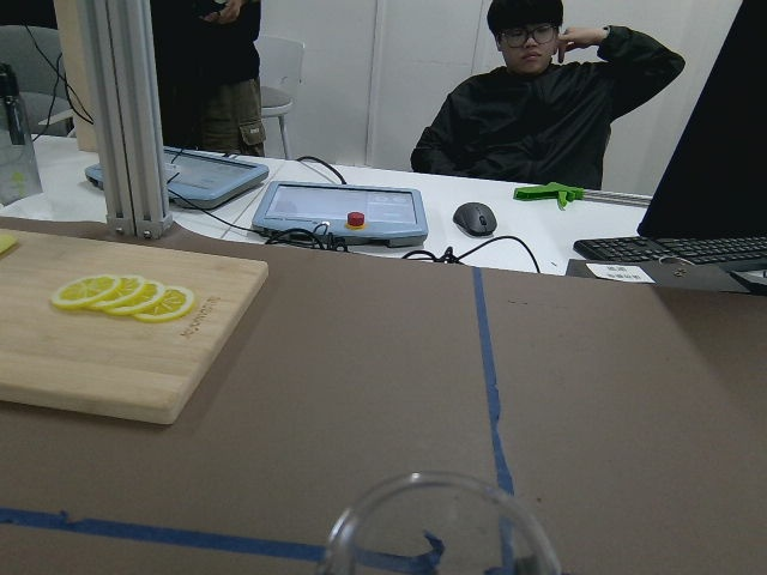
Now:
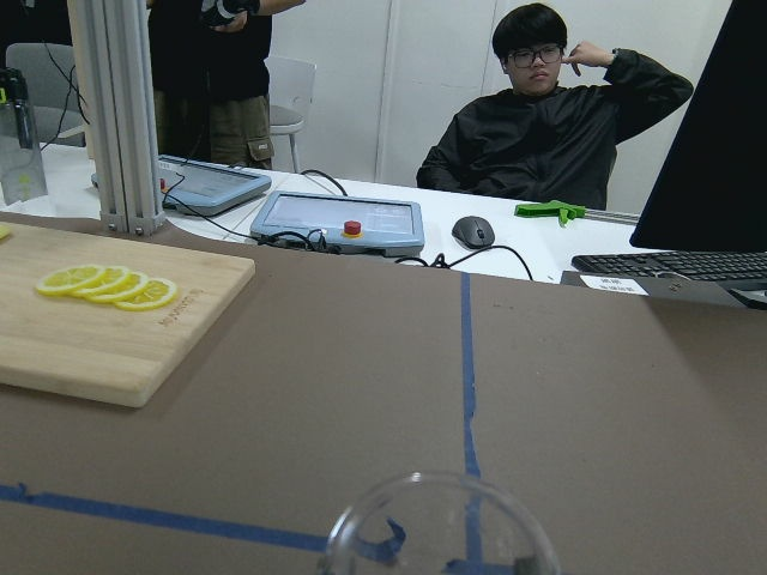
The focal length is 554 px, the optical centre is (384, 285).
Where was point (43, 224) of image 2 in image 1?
[48, 229]
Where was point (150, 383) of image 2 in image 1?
[179, 400]
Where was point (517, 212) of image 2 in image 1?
[516, 195]
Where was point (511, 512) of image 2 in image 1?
[545, 518]
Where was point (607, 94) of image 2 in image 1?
[601, 71]
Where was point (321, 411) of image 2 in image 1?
[350, 420]
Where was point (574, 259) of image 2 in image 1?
[576, 244]
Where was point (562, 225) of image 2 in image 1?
[561, 208]
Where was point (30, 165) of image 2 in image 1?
[22, 160]
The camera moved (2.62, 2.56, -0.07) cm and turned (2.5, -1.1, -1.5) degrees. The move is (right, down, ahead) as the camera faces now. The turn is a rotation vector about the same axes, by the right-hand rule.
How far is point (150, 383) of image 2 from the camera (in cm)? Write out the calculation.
Same point in image 1: (179, 400)
Lens distortion: small
Corrected for the turn = (179, 400) rotated by (-2.5, 1.1, 1.5) degrees = (186, 419)
Parallax in x = 186 - 150 = 36 px
Pixels from centre = 186 - 384 = -198 px
Depth = (focal length · move right - pixels from centre · move ahead) / parallax = (554 · 2.62 - (-198) · (-0.07)) / 36 = (1451.48 - 13.86) / 36 = 1437.62 / 36 = 39.9 cm
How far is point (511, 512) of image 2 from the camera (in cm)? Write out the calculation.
Same point in image 1: (545, 518)
Lens distortion: small
Corrected for the turn = (545, 518) rotated by (-2.5, 1.1, 1.5) degrees = (553, 553)
Parallax in x = 553 - 511 = 42 px
Pixels from centre = 553 - 384 = 169 px
Depth = (focal length · move right - pixels from centre · move ahead) / parallax = (554 · 2.62 - 169 · (-0.07)) / 42 = (1451.48 - (-11.83)) / 42 = 1463.31 / 42 = 34.8 cm
